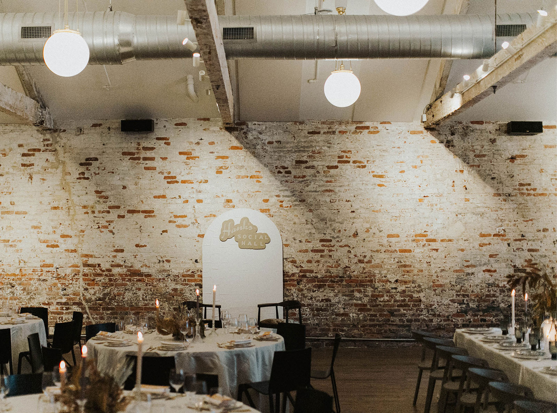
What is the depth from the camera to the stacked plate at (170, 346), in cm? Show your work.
Edges: (157, 346), (187, 348)
Physical size across the line of sight ≈ 24.4 cm
Size in the image = sqrt((187 - 157)^2 + (348 - 346)^2) = 30 px
Focal length ≈ 480 px
Distance from the camera = focal length * physical size / size in the image = 480 * 24.4 / 30 = 390.4 cm
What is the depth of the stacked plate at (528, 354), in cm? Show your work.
Edges: (512, 356), (549, 357)
Physical size across the line of sight ≈ 29.1 cm
Size in the image = sqrt((549 - 512)^2 + (357 - 356)^2) = 37 px
Distance from the camera = focal length * physical size / size in the image = 480 * 29.1 / 37 = 377.5 cm
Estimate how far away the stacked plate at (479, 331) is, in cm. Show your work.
Edges: (462, 330), (492, 330)
Physical size across the line of sight ≈ 30.8 cm
Size in the image = 492 - 462 = 30 px
Distance from the camera = focal length * physical size / size in the image = 480 * 30.8 / 30 = 492.8 cm
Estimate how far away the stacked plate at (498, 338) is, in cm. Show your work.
Edges: (480, 338), (512, 338)
Physical size across the line of sight ≈ 29.2 cm
Size in the image = 512 - 480 = 32 px
Distance from the camera = focal length * physical size / size in the image = 480 * 29.2 / 32 = 438.0 cm
